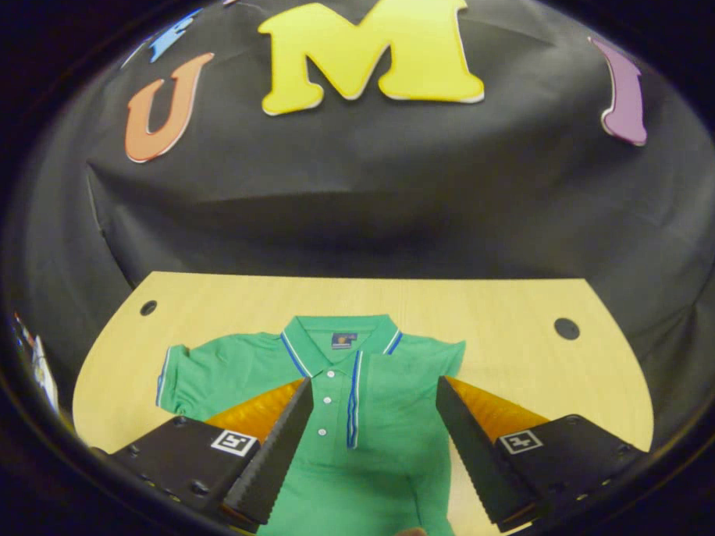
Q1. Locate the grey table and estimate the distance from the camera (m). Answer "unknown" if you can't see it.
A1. unknown

Q2. What is the Euclidean distance between pixel (387, 103) and the green polo shirt located at (373, 425) (m)? Leave out the unit. Answer "unknown" if you can't see it.
A2. 0.47

